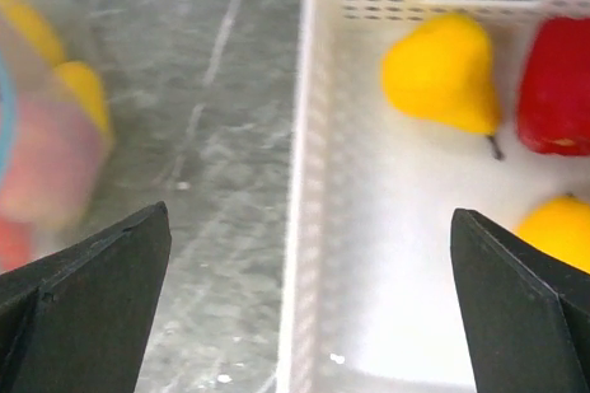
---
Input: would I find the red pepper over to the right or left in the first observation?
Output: Right
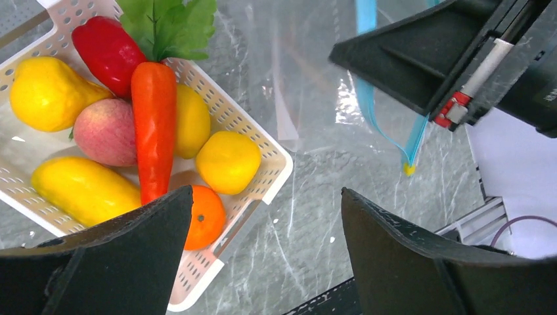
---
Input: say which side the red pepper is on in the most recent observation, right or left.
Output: Left
